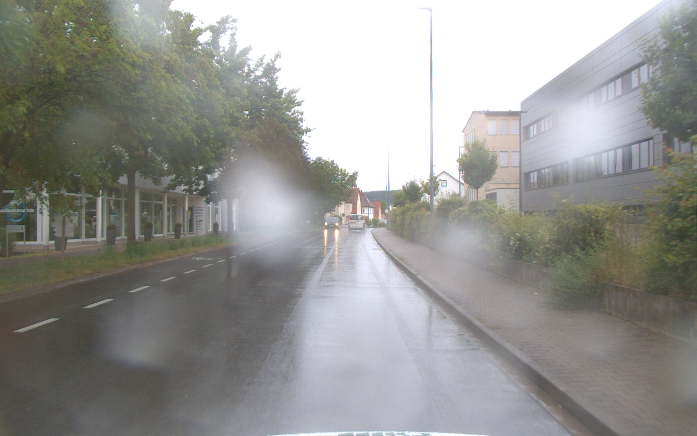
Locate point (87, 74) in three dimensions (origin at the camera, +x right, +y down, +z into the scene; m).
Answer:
(-4.51, -2.25, 9.90)

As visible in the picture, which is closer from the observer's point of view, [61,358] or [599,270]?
[599,270]

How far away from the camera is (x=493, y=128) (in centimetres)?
6337

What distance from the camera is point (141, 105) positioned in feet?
45.9

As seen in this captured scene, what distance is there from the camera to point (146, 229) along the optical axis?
3519cm

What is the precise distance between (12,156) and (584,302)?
11.6 meters

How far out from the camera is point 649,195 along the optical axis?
7765 mm

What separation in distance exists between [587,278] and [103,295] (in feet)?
28.1

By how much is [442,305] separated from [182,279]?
272 inches

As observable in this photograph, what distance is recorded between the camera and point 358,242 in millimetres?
62395

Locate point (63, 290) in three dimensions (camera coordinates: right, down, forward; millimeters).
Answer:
(-5751, 1439, 11596)

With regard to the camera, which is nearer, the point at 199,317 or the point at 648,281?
the point at 648,281

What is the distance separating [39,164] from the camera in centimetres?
1284

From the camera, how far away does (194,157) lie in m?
21.5

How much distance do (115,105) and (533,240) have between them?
9.29 meters

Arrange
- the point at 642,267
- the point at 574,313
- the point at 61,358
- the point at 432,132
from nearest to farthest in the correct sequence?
1. the point at 642,267
2. the point at 574,313
3. the point at 61,358
4. the point at 432,132

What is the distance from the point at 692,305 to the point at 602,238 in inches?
100

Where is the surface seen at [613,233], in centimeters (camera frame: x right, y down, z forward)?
(399, 28, 903)

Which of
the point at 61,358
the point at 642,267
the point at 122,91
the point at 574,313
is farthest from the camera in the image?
the point at 61,358

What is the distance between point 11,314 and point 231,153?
910 inches

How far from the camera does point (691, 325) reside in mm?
6629

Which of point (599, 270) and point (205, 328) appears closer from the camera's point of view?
point (205, 328)

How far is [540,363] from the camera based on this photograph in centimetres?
587
